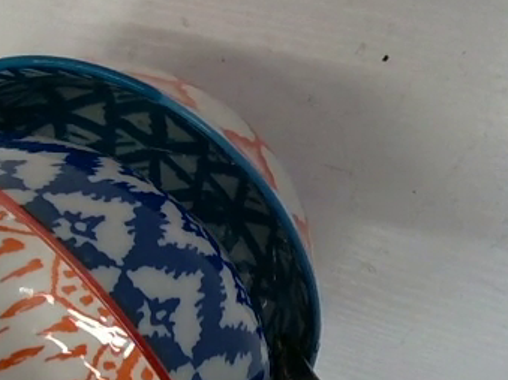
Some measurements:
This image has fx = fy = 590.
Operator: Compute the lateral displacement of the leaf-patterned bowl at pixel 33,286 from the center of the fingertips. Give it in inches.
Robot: left 2.5
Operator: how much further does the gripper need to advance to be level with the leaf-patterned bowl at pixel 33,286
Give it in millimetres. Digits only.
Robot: 23
